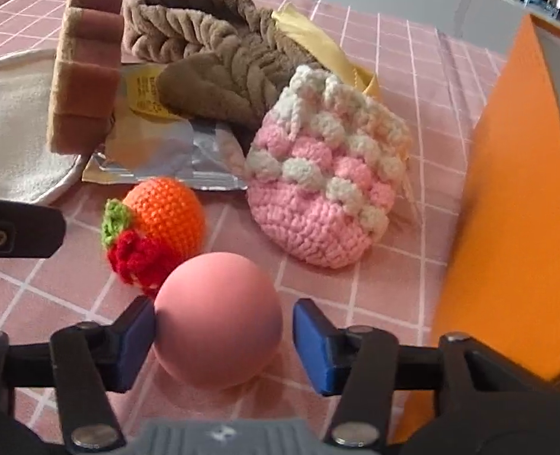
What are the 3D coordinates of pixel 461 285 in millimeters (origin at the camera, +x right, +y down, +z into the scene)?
(88, 28, 202)

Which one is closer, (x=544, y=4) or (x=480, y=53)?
(x=480, y=53)

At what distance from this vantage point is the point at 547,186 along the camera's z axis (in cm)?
13.7

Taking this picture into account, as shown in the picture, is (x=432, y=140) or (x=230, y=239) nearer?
(x=230, y=239)

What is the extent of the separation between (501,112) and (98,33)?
0.821ft

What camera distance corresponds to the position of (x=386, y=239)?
0.253 metres

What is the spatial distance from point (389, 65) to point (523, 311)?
13.64 inches

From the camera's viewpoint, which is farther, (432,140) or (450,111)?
(450,111)

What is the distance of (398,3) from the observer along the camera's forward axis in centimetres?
133.2

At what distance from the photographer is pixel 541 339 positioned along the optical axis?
0.320ft

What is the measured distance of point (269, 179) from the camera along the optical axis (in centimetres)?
22.6

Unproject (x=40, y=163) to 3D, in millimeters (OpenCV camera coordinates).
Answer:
(-144, -38, 238)

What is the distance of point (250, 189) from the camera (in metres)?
0.233

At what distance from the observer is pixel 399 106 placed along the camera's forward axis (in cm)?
35.7

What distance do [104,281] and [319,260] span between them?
0.107 m

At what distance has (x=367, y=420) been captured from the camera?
6.6 centimetres

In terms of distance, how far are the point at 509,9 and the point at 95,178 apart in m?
1.527

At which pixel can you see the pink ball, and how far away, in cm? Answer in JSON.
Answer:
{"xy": [217, 317], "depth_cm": 13.0}
